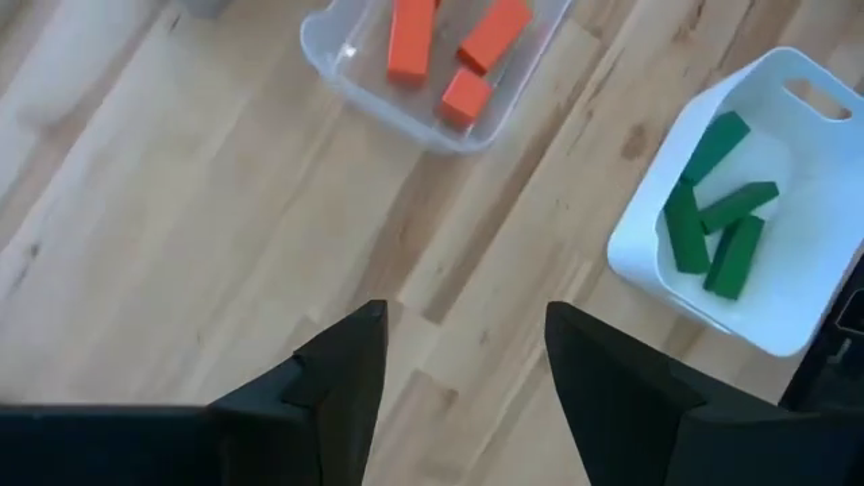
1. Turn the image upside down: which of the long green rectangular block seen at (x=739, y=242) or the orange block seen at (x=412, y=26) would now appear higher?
the long green rectangular block
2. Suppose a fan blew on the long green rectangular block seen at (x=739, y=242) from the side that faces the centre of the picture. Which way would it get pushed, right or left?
right
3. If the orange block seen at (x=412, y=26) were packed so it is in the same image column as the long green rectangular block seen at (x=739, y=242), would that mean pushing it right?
yes
